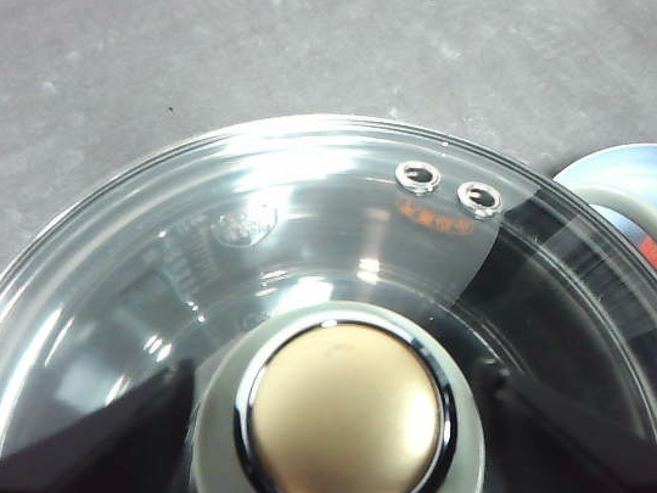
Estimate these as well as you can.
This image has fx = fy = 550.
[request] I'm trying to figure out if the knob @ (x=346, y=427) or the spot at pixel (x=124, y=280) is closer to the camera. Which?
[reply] The knob @ (x=346, y=427)
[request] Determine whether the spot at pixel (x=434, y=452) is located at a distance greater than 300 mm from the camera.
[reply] No
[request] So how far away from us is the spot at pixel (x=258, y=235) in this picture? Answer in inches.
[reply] 8.4 in
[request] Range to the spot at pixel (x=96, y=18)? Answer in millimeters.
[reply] 440 mm
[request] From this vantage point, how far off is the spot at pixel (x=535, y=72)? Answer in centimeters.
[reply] 42.4 cm
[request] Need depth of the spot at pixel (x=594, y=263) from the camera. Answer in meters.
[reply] 0.187 m
